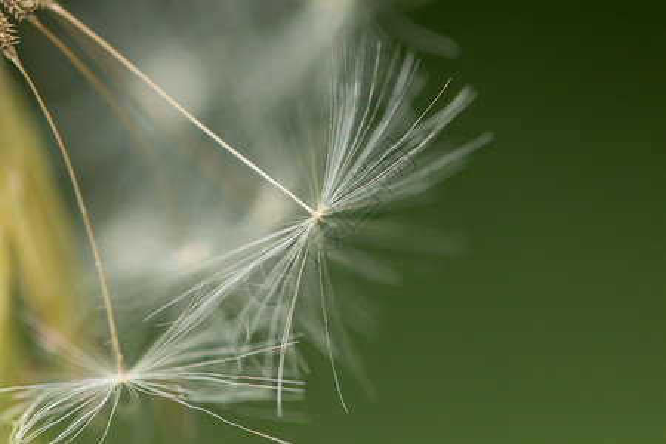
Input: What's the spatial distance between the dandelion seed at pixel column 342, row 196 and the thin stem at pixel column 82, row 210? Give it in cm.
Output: 0.8 cm
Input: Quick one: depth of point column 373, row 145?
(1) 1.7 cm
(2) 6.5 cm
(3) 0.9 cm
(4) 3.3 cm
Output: 4
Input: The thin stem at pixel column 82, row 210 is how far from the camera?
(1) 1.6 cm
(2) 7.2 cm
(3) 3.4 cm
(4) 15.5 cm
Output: 3
